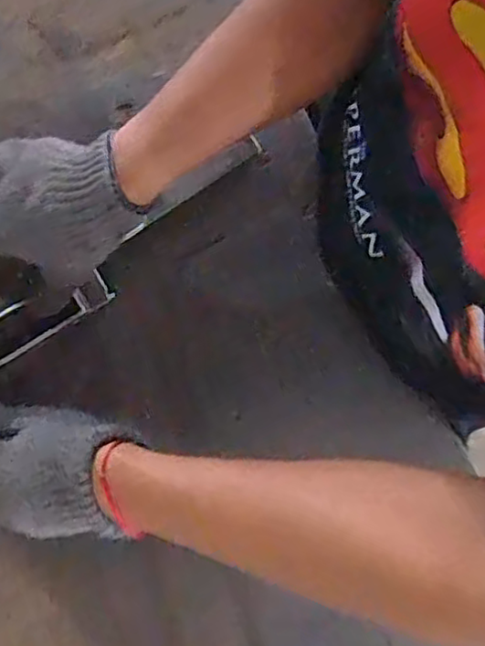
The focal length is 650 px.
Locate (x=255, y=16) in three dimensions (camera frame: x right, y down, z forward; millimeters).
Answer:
(9, -193, 384)

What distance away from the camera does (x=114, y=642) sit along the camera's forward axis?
1.840 feet

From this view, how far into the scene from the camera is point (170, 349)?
544 millimetres

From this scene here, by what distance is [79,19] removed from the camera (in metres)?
0.56

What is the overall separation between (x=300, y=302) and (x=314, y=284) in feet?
0.06

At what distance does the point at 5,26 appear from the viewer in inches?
21.78

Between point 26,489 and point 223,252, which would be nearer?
point 26,489

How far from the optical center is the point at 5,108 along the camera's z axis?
551mm

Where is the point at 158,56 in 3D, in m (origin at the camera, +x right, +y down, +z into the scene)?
(-0.077, -0.247, 0.563)

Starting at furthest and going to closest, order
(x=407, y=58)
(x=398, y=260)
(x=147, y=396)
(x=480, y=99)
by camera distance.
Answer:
(x=147, y=396) > (x=398, y=260) > (x=407, y=58) > (x=480, y=99)

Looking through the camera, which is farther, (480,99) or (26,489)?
(26,489)

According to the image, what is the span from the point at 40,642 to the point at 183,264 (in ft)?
1.02

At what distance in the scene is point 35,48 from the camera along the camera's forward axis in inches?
21.89

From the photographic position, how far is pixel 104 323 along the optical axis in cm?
53.2

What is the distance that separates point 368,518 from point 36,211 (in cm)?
28.7

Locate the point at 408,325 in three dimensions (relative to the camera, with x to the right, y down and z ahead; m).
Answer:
(0.091, -0.001, 0.376)

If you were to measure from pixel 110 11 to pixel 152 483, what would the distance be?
0.42 meters

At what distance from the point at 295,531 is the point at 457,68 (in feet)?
0.88

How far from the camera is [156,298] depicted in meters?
0.54

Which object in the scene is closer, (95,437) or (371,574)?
(371,574)

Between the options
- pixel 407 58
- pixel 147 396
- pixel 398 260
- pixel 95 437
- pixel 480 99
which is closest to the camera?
pixel 480 99

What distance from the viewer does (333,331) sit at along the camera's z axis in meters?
0.55

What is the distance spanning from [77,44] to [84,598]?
0.47m
